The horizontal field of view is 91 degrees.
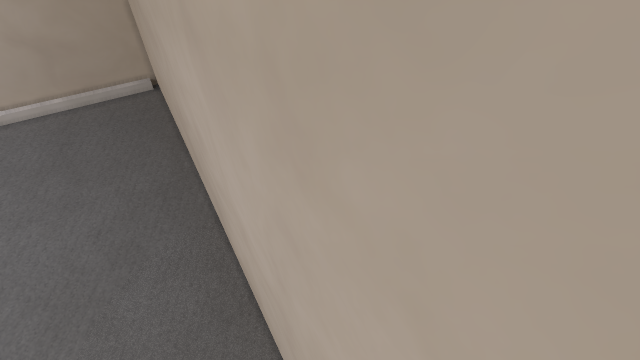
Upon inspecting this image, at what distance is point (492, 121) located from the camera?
0.143m

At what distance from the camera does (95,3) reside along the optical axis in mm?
2045

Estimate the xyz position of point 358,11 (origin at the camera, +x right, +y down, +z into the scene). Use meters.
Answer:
(0.024, -0.103, 0.193)

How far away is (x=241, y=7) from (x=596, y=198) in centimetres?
37.2

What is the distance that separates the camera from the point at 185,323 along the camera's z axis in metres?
1.840

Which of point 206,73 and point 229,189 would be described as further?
point 229,189

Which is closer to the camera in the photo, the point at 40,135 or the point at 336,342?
the point at 336,342

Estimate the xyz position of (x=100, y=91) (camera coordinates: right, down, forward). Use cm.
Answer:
(-173.3, -69.9, 249.2)

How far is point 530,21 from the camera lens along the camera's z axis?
0.379 feet

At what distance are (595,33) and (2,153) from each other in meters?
3.115

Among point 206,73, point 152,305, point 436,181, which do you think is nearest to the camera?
point 436,181

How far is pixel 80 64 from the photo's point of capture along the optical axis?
2.294 m

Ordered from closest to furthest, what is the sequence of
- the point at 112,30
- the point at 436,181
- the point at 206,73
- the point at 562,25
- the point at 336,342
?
1. the point at 562,25
2. the point at 436,181
3. the point at 336,342
4. the point at 206,73
5. the point at 112,30

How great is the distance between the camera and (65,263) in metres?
1.904

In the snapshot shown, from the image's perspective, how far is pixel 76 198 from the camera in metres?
2.117

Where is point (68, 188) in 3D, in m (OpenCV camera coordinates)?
(-1.708, 0.058, 2.143)

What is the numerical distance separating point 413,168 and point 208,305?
2.008 metres

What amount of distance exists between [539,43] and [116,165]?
2669 mm

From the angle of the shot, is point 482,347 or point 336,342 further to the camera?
point 336,342

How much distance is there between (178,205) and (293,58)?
84.93 inches

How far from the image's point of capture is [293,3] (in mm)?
257

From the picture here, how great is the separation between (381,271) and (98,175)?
2.520m

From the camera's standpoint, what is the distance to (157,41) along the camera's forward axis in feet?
4.537
